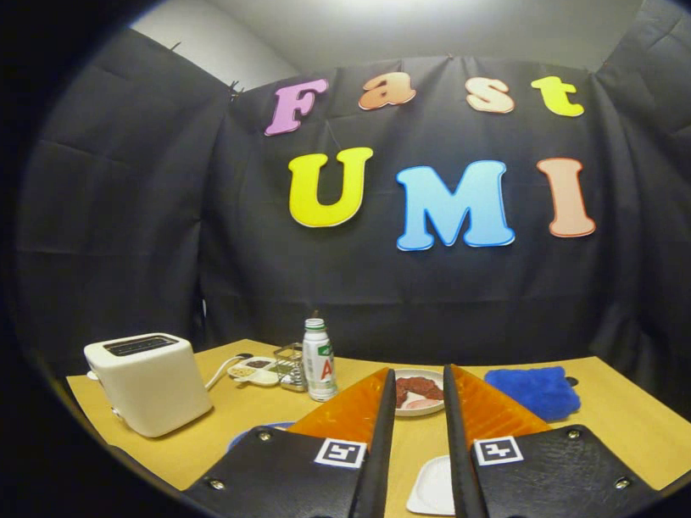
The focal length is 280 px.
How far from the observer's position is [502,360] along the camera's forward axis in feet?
2.290

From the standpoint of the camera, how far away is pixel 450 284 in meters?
0.790

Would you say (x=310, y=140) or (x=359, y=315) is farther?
(x=310, y=140)

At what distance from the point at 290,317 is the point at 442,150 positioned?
2.855 ft

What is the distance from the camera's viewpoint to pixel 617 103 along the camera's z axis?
0.509m

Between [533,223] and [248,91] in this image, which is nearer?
[533,223]

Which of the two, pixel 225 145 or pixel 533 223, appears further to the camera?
pixel 225 145

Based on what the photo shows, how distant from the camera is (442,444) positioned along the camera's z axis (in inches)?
13.09

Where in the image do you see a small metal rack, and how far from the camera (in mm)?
[289,367], 624 mm

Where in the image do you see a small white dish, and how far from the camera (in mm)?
(254, 370), 679 mm

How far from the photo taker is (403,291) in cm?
84.7

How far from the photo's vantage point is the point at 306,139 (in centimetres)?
109.3

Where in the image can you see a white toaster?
(147, 381)

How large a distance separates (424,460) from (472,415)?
355 millimetres

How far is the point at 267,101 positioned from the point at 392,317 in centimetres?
135.9

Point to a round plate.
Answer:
[419, 393]

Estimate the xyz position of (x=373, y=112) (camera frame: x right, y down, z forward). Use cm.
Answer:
(7.5, -68.6, 99.1)

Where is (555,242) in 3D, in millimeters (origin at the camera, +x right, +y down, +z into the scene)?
(628, -59, 665)

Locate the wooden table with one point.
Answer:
[631, 426]

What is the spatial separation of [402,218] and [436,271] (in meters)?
0.227

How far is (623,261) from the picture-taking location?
542 mm

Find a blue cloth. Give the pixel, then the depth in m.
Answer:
(533, 391), 0.345 m

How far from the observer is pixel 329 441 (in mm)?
71
